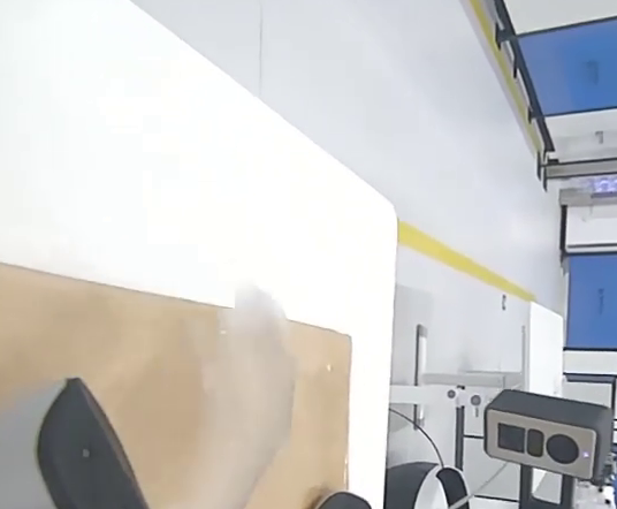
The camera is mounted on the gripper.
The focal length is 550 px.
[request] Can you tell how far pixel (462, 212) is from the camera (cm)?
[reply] It's 331.7 cm away.
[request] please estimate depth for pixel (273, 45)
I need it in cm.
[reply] The depth is 172.8 cm.
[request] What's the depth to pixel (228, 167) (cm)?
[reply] The camera is 47.8 cm from pixel (228, 167).
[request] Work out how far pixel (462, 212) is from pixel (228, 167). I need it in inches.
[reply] Roughly 118.3 in.
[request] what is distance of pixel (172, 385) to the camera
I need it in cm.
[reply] I'd say 18.0 cm.
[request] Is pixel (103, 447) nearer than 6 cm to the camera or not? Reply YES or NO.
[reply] NO.
